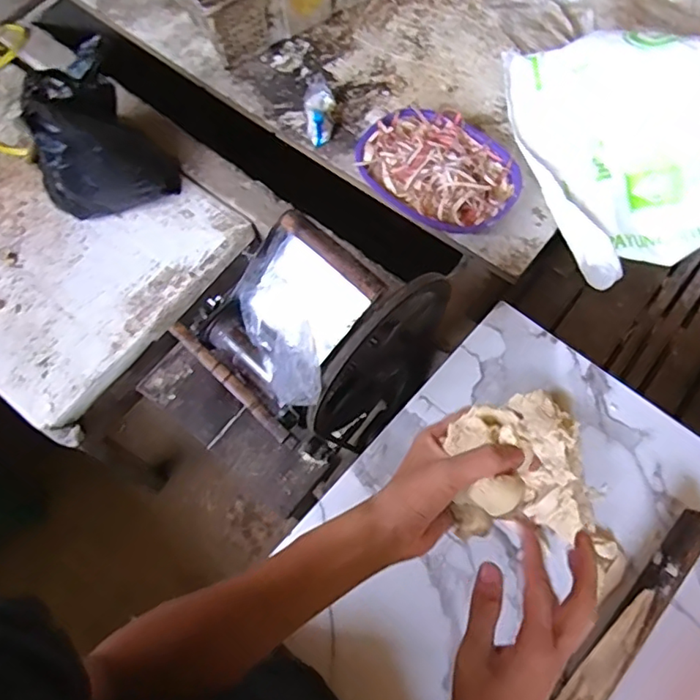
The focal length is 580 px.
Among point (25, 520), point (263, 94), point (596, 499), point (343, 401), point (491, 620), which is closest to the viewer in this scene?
point (491, 620)

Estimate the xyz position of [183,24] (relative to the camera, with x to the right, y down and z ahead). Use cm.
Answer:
(-38.2, -74.7, 132.9)

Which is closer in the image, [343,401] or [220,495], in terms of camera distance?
[343,401]

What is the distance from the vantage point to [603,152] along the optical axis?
1.009 meters

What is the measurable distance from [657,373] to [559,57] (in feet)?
2.022

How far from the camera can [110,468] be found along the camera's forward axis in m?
1.550

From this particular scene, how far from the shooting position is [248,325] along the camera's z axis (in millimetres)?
762

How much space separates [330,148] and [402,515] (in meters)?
0.922

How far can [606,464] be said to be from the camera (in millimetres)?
681

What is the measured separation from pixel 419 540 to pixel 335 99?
1021mm

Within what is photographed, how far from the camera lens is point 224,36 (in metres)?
1.200

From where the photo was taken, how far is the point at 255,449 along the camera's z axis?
0.961 m

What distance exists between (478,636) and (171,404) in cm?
71.8

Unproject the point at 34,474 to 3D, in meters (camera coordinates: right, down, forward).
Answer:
(-0.840, 0.333, 1.541)

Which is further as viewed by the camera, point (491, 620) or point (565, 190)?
point (565, 190)

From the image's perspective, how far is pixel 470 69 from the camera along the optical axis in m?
1.237

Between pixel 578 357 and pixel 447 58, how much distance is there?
2.703ft

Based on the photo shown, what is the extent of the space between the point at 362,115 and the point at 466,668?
107.7cm

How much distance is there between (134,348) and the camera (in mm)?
1069

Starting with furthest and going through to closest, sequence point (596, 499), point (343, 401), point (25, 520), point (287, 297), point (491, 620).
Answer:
1. point (25, 520)
2. point (287, 297)
3. point (343, 401)
4. point (596, 499)
5. point (491, 620)

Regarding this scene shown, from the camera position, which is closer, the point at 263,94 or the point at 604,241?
the point at 604,241

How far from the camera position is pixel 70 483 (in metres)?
1.549

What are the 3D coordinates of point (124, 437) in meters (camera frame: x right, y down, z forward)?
(-0.601, 0.233, 1.539)
